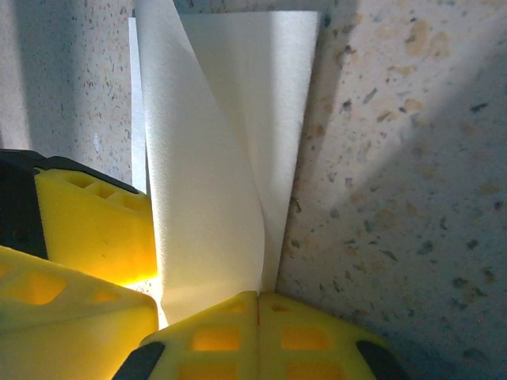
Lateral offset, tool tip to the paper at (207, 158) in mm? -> 15 mm left
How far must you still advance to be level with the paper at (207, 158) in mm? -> Approximately 18 mm
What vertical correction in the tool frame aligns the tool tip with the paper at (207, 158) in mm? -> 41 mm up
